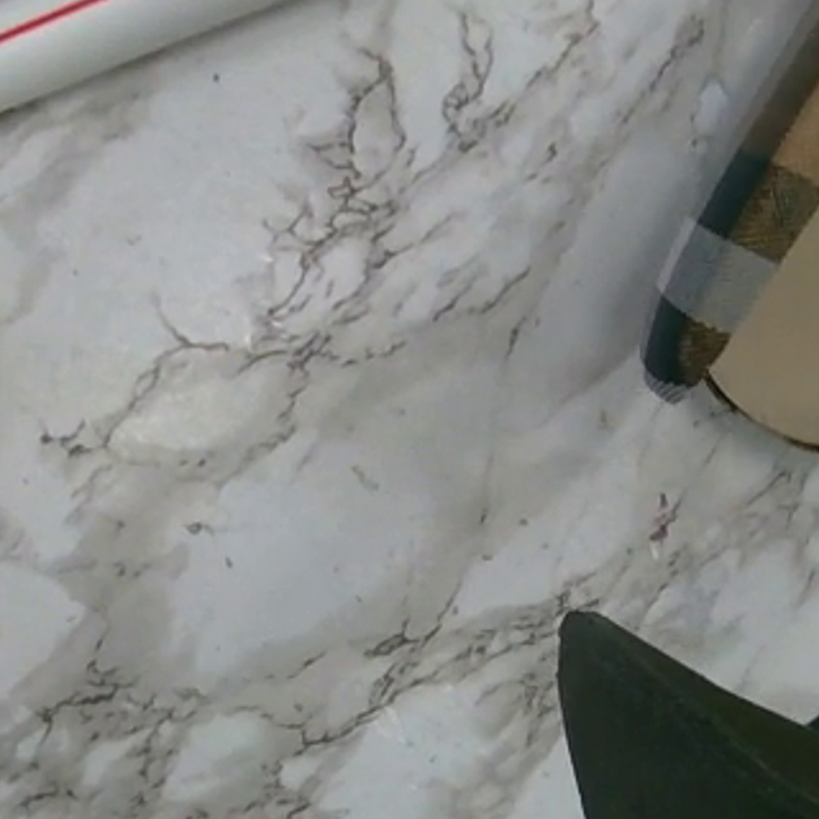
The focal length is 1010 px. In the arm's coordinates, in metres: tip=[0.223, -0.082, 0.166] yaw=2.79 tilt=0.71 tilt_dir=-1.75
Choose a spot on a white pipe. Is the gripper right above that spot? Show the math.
White pipe: at (116, 8)
Spot straight below the gripper: (362, 480)
Gap right in the image ≈ -0.060 m
Gap up in the image ≈ 0.125 m
Image right, in the arm's axes = (cos(yaw), sin(yaw)) = (cos(2.79), sin(2.79)) = (-0.939, 0.344)
Image up, in the arm's axes = (-sin(yaw), cos(yaw)) = (-0.344, -0.939)
Move = gap right × image right + gap up × image up = -0.060 × (-0.939, 0.344) + 0.125 × (-0.344, -0.939) = (0.013, -0.138) m
New position = tip + move = (0.223, -0.082) + (0.013, -0.138) = (0.236, -0.220) m
Distance to move = √(0.013² + (-0.138)²) = 0.139 m
Lined up (within 0.02 m)? 0.139 ≥ 0.02, so no
